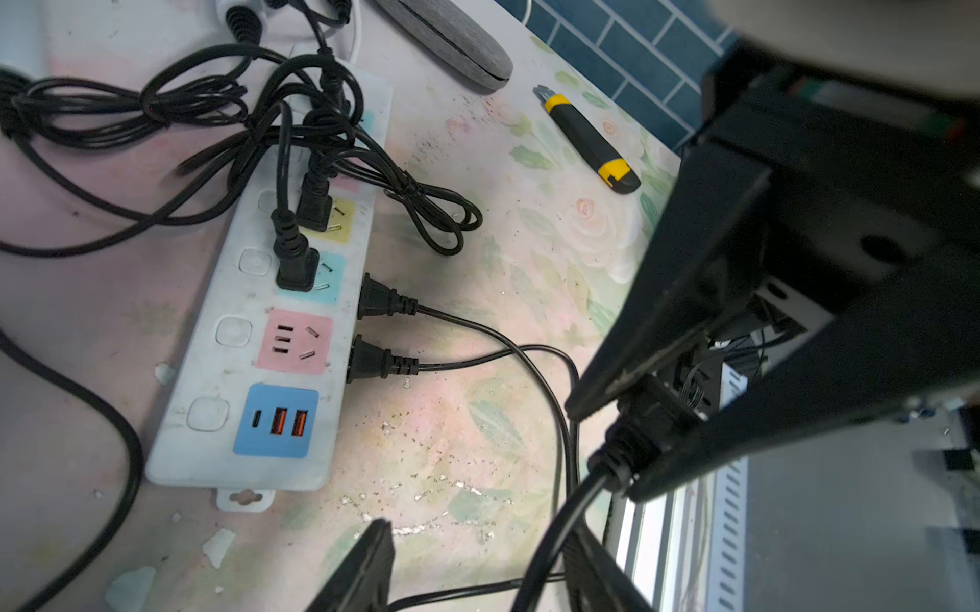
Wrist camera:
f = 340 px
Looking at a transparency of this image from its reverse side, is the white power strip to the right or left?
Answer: right
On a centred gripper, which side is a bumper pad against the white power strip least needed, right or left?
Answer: right
